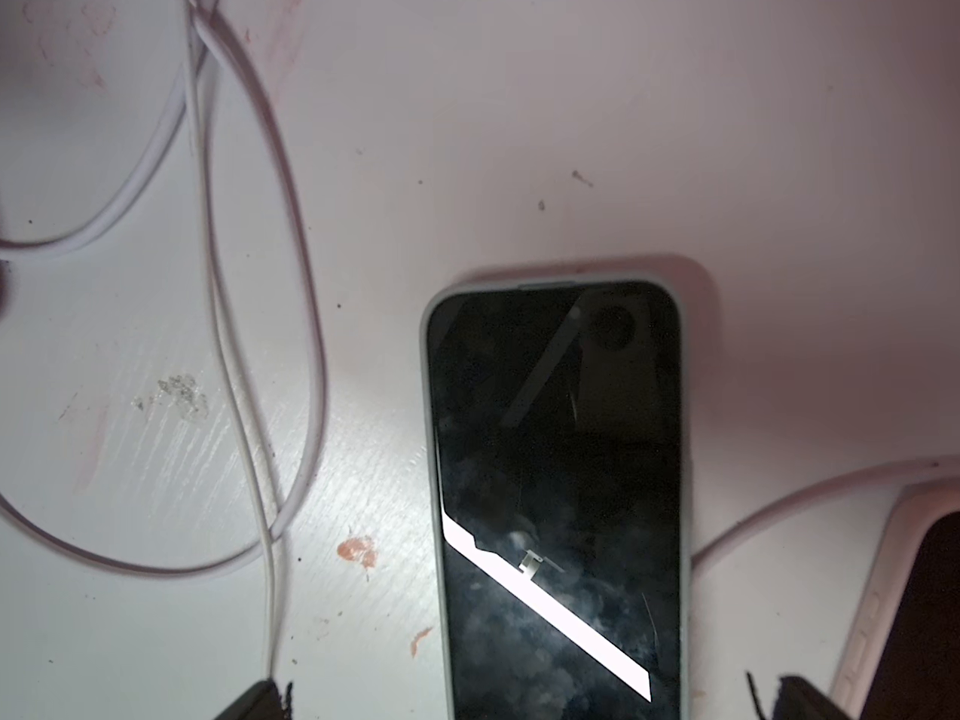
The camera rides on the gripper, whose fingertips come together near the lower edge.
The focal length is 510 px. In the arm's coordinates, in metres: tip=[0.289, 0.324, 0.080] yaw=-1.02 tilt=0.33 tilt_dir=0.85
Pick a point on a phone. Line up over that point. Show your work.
Phone: at (552, 362)
Where the gripper would land: (542, 576)
Offset right in the image ≈ 0.003 m
Offset up in the image ≈ 0.058 m
Image right, in the arm's axes = (cos(yaw), sin(yaw)) = (cos(-1.02), sin(-1.02)) = (0.523, -0.852)
Image up, in the arm's axes = (-sin(yaw), cos(yaw)) = (0.852, 0.523)
Move = offset right × image right + offset up × image up = 0.003 × (0.523, -0.852) + 0.058 × (0.852, 0.523) = (0.051, 0.028) m
Goal = tip + move = (0.289, 0.324) + (0.051, 0.028) = (0.340, 0.352) m
Distance to move = √(0.051² + 0.028²) = 0.058 m
Already lined up (within 0.02 m)? 0.058 ≥ 0.02, so no
